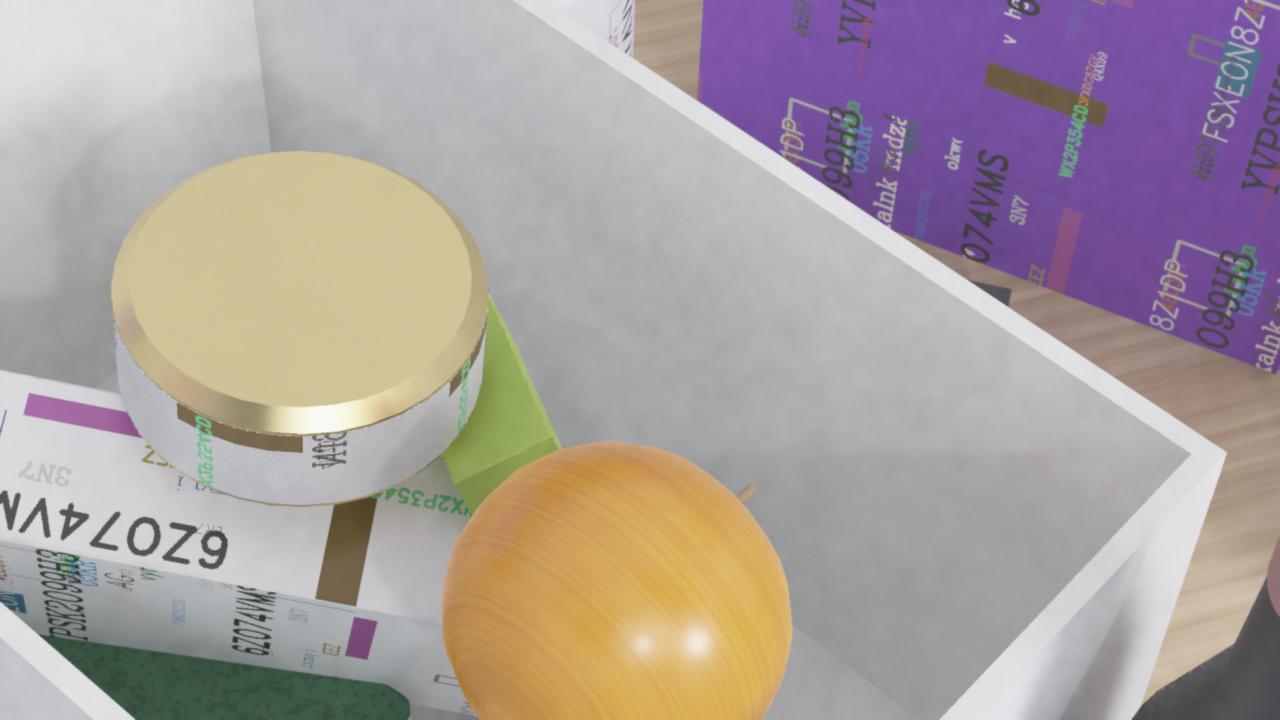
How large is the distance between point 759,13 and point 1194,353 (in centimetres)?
16.2

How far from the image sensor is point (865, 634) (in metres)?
0.707

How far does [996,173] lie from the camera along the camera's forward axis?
0.781 meters

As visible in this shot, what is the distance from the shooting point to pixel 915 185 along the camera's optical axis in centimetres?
80.1

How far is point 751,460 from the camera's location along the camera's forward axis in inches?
27.27

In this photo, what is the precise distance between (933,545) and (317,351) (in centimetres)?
16.0

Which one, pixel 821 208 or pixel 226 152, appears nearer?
pixel 821 208

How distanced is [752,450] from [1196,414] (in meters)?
0.161

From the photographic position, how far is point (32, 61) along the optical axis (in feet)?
2.200

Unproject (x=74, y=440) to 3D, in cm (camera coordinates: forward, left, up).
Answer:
(62.8, 13.1, -1.9)

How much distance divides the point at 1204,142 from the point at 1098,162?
0.113ft

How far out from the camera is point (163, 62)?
0.713m

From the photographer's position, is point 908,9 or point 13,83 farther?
point 908,9

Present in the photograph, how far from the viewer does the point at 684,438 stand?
2.330ft

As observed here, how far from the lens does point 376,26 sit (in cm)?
69.0

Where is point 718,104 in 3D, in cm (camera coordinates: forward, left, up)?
(81.3, -2.4, 7.7)

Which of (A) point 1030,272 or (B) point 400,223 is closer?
(B) point 400,223
